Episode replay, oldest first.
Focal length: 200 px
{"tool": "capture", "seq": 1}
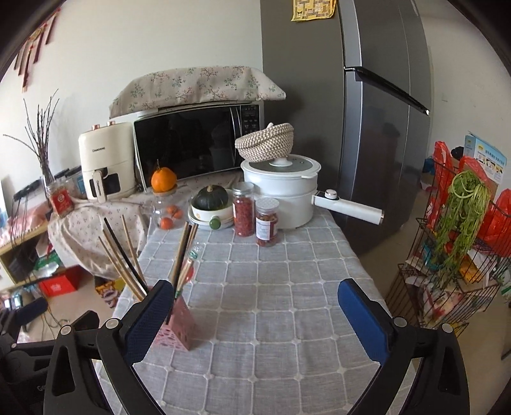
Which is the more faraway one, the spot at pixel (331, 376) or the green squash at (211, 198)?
the green squash at (211, 198)
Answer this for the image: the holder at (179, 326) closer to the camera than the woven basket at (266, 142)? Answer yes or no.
yes
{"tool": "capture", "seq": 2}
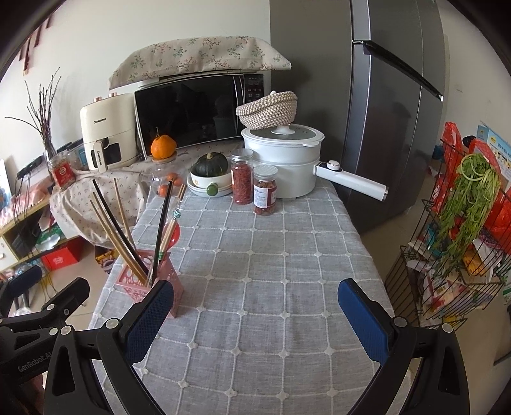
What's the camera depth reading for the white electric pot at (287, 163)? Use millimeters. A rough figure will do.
466 millimeters
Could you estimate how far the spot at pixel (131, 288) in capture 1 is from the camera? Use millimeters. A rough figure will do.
246 millimeters
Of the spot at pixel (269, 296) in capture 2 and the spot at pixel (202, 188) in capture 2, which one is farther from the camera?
the spot at pixel (202, 188) in capture 2
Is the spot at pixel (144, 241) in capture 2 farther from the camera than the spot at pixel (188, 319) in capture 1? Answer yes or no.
yes
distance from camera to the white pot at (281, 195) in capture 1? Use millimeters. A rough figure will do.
497 millimeters
